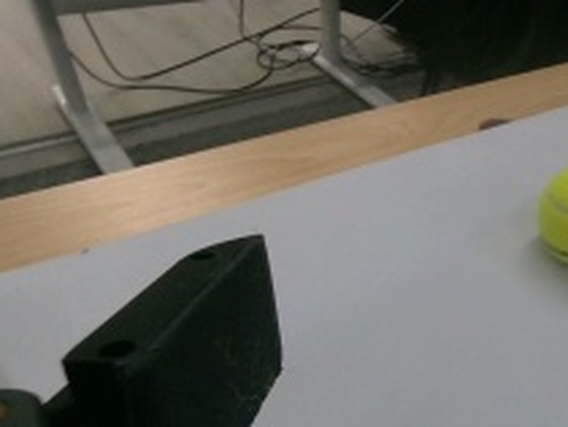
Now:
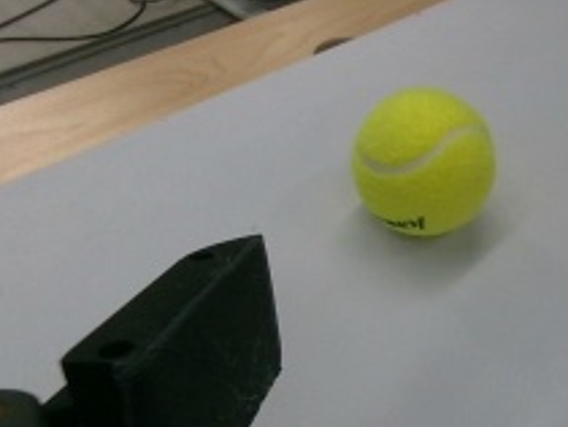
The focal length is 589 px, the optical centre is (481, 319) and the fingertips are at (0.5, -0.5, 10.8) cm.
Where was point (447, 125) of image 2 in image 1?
out of view
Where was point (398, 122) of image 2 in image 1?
out of view
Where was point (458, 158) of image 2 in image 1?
out of view
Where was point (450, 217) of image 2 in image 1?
out of view
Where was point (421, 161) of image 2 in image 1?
out of view
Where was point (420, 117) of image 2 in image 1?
out of view
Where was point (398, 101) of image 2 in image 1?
out of view
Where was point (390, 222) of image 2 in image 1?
[562, 253]
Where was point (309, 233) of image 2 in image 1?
[491, 256]
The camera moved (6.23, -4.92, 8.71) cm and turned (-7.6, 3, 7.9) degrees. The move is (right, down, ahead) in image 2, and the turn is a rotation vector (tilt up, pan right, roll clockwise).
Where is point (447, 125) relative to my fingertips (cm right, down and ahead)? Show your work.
Match in image 1: out of view, so can't triangulate
Estimated depth ≈ 24.4 cm
Right of the camera = (x - centre x) × depth / focal length = (447 - 481) × 24.4 / 589 = -1.4 cm
Down from the camera = (y - centre y) × depth / focal length = (125 - 319) × 24.4 / 589 = -8.0 cm
From the fingertips = (right, down, depth) - fingertips = (-1.4, -8.0, 24.4) - (0.5, -0.5, 10.8) = (-1.9, -7.5, 13.6) cm
Would closing now pinch that exact spot? no
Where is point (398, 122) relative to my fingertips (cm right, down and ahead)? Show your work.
Match in image 1: out of view, so can't triangulate
Estimated depth ≈ 24.3 cm
Right of the camera = (x - centre x) × depth / focal length = (398 - 481) × 24.3 / 589 = -3.4 cm
Down from the camera = (y - centre y) × depth / focal length = (122 - 319) × 24.3 / 589 = -8.1 cm
From the fingertips = (right, down, depth) - fingertips = (-3.4, -8.1, 24.3) - (0.5, -0.5, 10.8) = (-3.9, -7.6, 13.5) cm
Would closing now pinch that exact spot? no
